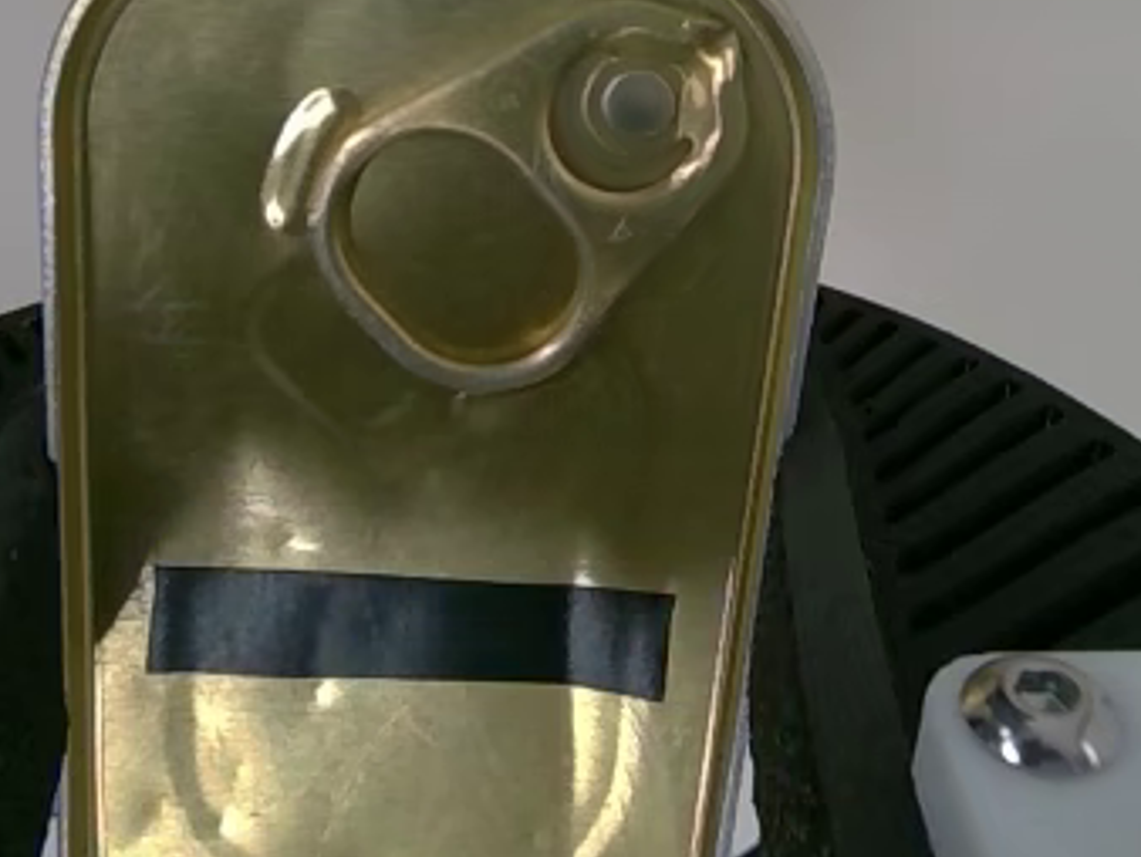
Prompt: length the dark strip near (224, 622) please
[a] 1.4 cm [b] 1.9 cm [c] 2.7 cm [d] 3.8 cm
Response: [d] 3.8 cm

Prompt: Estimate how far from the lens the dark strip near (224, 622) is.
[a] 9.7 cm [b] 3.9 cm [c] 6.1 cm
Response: [a] 9.7 cm

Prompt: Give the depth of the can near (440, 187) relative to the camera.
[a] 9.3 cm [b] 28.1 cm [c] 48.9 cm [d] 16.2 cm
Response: [a] 9.3 cm

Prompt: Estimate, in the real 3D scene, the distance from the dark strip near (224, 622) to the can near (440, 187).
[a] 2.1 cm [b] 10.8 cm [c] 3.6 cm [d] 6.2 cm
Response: [c] 3.6 cm

